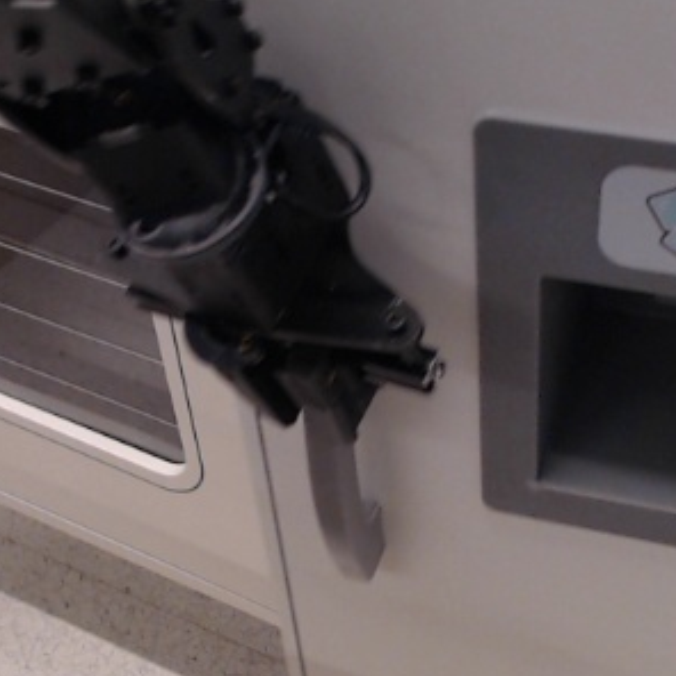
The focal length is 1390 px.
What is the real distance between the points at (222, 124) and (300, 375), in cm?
8.6
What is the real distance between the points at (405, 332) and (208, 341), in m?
0.068
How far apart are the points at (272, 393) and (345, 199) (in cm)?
7.6
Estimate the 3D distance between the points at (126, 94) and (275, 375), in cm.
13.4
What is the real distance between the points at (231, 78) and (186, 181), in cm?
2.6
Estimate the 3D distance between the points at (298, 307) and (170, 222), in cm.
4.8
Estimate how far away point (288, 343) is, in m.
0.397
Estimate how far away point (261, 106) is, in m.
0.347
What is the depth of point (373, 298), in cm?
36.6
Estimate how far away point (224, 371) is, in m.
0.415
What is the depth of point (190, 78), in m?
0.293
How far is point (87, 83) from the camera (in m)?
0.315
